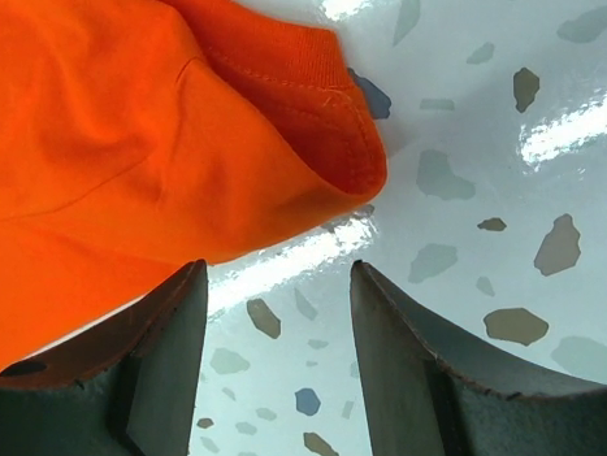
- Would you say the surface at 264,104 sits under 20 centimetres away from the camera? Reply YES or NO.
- YES.
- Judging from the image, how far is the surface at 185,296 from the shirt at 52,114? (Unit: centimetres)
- Approx. 12.4 centimetres.
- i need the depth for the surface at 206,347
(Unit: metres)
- Approx. 0.235 metres.
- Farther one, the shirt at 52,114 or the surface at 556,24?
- The shirt at 52,114.
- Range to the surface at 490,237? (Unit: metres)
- Approx. 0.177 metres.
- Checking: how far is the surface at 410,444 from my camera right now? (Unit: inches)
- Approx. 3.3 inches.
